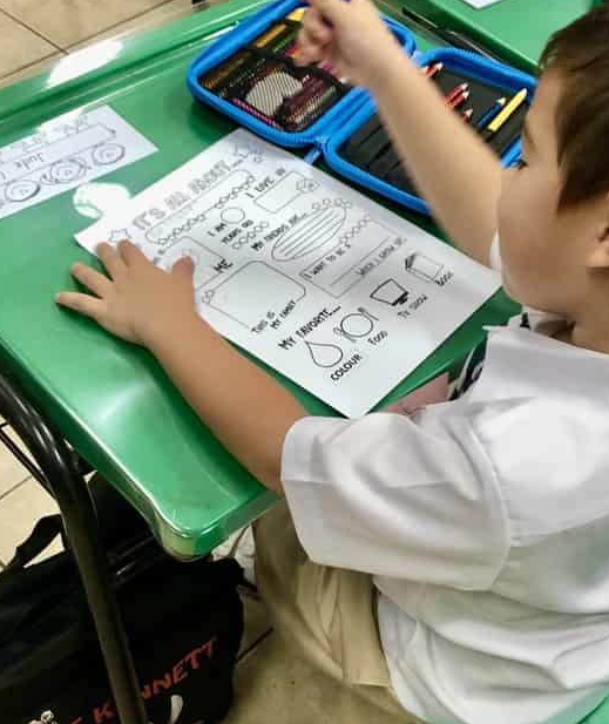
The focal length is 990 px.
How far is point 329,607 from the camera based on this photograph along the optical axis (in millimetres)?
899

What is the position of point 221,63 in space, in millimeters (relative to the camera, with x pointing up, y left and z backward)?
(295, 82, -1004)

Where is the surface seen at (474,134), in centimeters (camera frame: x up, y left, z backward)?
(21, -16, -94)

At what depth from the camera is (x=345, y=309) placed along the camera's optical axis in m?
0.82

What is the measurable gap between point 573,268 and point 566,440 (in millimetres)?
116

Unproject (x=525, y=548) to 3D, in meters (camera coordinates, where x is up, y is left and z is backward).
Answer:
(-0.12, -0.15, -0.64)

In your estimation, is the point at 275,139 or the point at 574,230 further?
the point at 275,139

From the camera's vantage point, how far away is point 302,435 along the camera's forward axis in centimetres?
68

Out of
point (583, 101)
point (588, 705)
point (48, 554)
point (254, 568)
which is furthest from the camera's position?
point (48, 554)

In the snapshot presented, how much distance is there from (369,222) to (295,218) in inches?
2.6

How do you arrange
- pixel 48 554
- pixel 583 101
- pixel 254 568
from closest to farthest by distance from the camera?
pixel 583 101, pixel 254 568, pixel 48 554

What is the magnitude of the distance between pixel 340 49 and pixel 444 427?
44 cm

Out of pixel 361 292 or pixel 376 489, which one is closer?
pixel 376 489

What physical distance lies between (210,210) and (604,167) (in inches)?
15.4

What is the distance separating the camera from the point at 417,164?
2.95ft

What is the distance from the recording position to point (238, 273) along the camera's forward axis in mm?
847

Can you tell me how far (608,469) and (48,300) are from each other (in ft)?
1.49

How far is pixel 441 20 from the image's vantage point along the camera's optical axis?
120cm

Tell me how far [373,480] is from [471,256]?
0.28 meters

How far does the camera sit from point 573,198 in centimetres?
63

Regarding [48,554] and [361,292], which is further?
[48,554]

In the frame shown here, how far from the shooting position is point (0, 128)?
0.96 metres

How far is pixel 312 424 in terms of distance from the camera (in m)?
0.69
